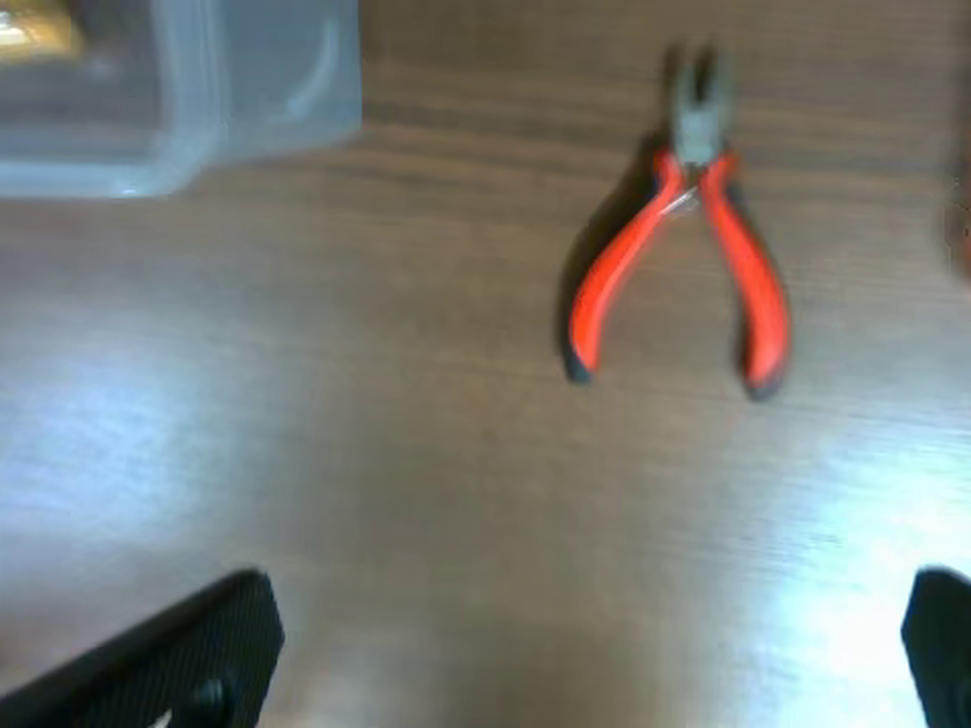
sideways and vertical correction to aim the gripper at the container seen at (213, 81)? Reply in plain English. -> The horizontal and vertical correction to target the container is 7.6 centimeters to the left and 6.8 centimeters up.
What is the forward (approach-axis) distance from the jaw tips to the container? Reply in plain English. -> Along the tool axis, the container sits beyond the tool tip by 7.3 centimeters.
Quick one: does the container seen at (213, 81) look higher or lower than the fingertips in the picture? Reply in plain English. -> The container seen at (213, 81) is higher in the picture.
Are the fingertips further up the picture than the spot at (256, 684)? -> Yes.
